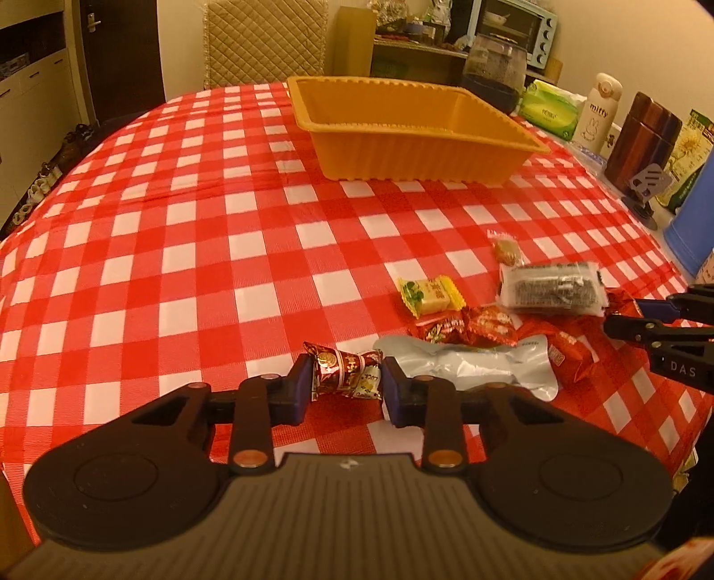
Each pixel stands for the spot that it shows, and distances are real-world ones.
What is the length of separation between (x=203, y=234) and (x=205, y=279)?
48 mm

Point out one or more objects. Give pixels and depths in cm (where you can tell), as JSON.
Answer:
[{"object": "silver pouch", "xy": [473, 371], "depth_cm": 16.6}, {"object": "black-and-clear packet", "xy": [551, 291]}, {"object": "yellow candy", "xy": [429, 295], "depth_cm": 21.5}, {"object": "small red wrapped candy", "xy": [346, 375], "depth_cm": 14.3}, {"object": "empty orange tray", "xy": [420, 134], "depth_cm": 26.1}, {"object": "small brown sweet", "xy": [507, 250], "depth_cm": 25.6}]

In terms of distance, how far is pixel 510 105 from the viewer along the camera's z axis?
1.735 feet

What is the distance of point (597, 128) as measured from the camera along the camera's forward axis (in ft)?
1.493

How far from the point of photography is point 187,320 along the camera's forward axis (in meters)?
0.196

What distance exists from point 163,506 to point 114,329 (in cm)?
18.9

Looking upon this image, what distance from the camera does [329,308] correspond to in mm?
215

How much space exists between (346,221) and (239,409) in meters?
0.214

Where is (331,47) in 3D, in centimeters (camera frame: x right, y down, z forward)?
(-7.0, -96.9, 113.4)

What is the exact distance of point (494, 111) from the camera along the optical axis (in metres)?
0.368

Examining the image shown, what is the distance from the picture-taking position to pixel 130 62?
1.874 m

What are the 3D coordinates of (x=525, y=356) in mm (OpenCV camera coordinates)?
(105, 44, 174)

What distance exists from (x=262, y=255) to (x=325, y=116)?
26.4cm

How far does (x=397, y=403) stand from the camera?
3.84 inches

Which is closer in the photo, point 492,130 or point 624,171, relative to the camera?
point 492,130

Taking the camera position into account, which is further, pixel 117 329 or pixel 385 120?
pixel 385 120

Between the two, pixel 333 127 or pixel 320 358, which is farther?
pixel 333 127

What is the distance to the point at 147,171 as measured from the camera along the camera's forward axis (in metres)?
0.308
